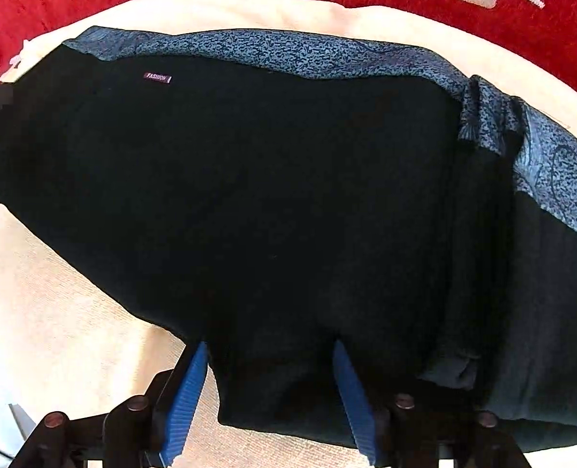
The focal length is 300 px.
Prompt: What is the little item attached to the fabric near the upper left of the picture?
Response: It is a small sewn-on label that reads "FASHION".

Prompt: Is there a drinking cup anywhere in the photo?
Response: No, there isn't.

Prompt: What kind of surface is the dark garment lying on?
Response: It is lying on a cream-coloured cloth.

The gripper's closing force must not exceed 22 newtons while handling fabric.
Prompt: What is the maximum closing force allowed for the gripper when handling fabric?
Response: The maximum closing force allowed is 22 newtons.

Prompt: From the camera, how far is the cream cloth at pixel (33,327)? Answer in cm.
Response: 17.5 cm.

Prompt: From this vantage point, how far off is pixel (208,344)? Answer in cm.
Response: 12.4 cm.

